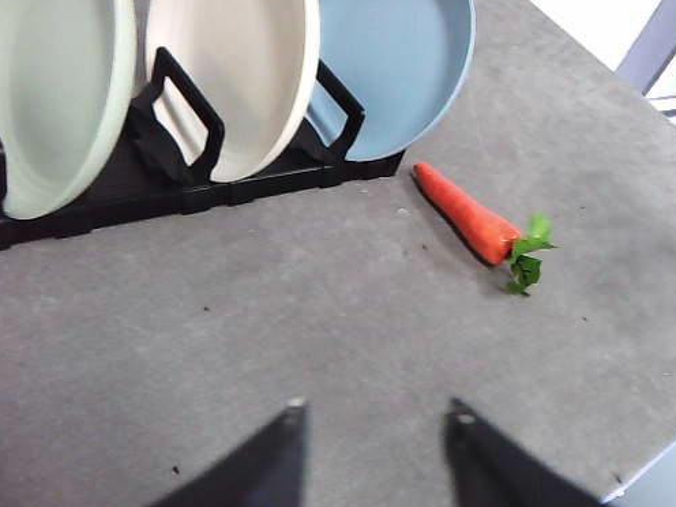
[request] Is the plate at <48, 36> offset to the right relative to the end effector? (yes/no)
[reply] no
[request] would the gripper's fingertips end up beyond the rack at <145, 181> after going 60 cm forward? (yes/no)
[reply] yes
[request] To get the rack at <145, 181> onto the plate at <48, 36>, is the required image direction down or up?
[reply] up
[request] Say the robot moves its gripper 20 cm forward in the direction it's pointing. Would the fingertips end up past where they'd be level with the plate at <48, 36>? (yes/no)
[reply] no
[request] Which way — left or right — should the gripper slide to avoid the rack at <145, 181>?
[reply] right
